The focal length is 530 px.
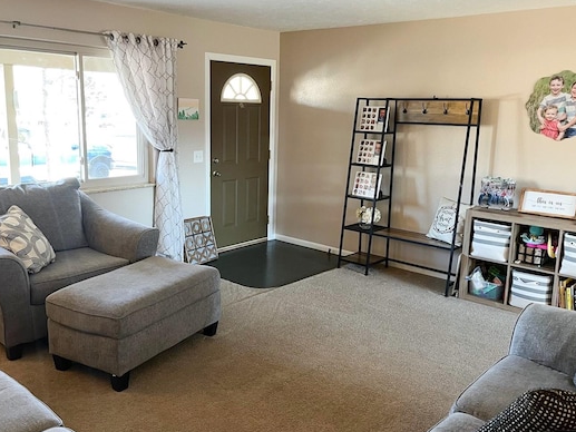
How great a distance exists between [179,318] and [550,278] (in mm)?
2751

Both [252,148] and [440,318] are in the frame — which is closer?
[440,318]

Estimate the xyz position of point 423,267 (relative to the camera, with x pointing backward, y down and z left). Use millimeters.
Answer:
(-4901, 479, -1260)

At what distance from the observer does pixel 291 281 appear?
15.2 ft

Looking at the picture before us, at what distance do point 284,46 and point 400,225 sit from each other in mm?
2317

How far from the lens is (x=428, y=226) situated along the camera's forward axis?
484 cm

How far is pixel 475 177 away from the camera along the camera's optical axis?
4495 mm

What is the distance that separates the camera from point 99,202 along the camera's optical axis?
448 centimetres

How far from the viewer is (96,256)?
12.2 feet

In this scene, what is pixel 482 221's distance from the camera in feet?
13.8

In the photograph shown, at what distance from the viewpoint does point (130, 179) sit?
4.74 meters

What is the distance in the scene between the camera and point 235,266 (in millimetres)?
5024

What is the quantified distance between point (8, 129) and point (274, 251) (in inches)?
109

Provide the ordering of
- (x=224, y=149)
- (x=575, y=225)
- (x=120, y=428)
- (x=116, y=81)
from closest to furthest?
(x=120, y=428)
(x=575, y=225)
(x=116, y=81)
(x=224, y=149)

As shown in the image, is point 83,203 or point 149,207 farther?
point 149,207

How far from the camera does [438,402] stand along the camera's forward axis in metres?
2.79

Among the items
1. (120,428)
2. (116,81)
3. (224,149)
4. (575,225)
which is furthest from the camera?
(224,149)

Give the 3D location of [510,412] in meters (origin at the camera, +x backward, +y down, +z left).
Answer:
(-1.27, 0.47, -0.53)

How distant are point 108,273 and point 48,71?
5.96 ft

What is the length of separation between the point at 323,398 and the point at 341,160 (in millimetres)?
3022

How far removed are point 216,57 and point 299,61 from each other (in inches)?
37.0

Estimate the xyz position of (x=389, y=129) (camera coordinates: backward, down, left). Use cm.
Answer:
(-489, -80, -94)
